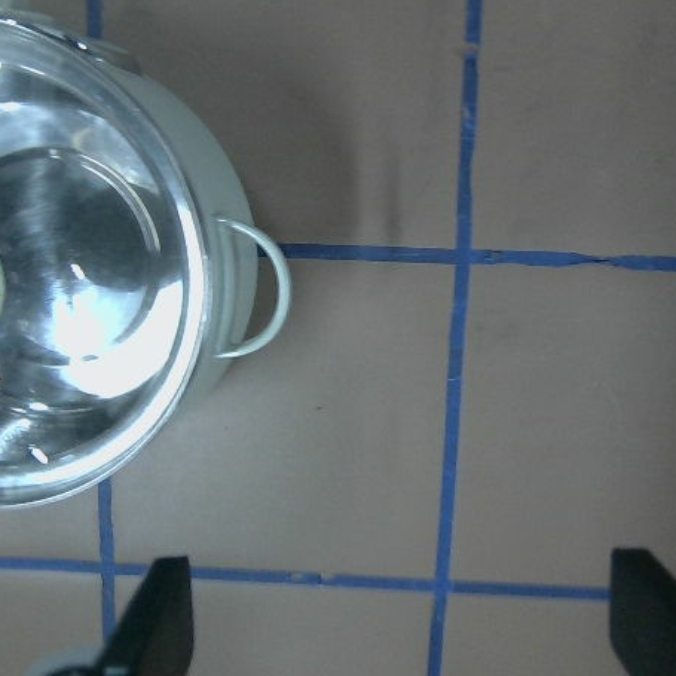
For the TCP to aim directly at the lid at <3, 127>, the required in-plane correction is 0.207 m left and 0.146 m up.
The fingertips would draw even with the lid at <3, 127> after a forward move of 0.245 m.
